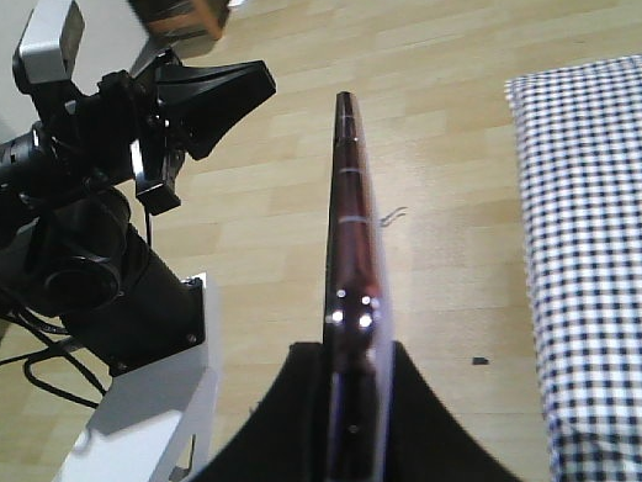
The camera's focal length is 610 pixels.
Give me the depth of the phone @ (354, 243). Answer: 11.2 cm
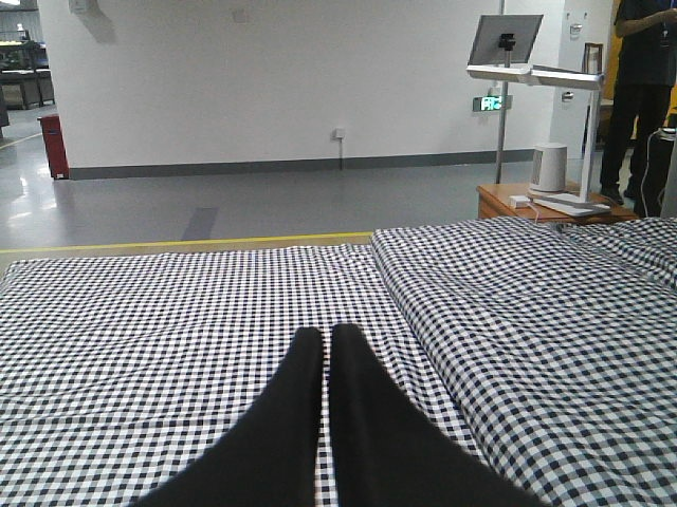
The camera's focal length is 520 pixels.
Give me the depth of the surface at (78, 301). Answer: 121.6 cm
